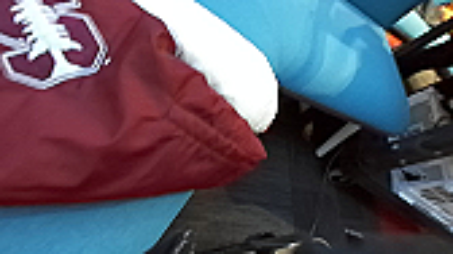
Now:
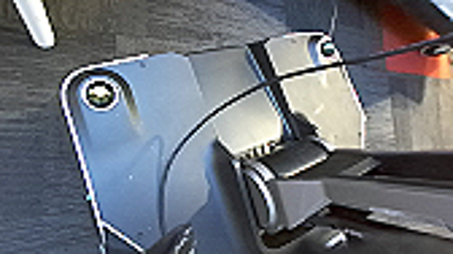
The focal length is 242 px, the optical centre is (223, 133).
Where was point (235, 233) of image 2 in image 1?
out of view
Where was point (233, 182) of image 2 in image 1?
out of view
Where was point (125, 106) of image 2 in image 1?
out of view
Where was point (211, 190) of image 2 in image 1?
out of view
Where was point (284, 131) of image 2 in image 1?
out of view
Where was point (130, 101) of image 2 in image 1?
out of view
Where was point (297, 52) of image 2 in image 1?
out of view
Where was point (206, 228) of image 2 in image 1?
out of view
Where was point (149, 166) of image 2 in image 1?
out of view
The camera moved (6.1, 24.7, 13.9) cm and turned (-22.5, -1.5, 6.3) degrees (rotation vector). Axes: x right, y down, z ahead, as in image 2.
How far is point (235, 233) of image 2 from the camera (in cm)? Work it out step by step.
Match in image 1: out of view, so can't triangulate
Depth by eye ~ 44.3 cm
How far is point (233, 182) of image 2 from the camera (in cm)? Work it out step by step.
Match in image 1: out of view, so can't triangulate
Depth by eye ~ 43.5 cm
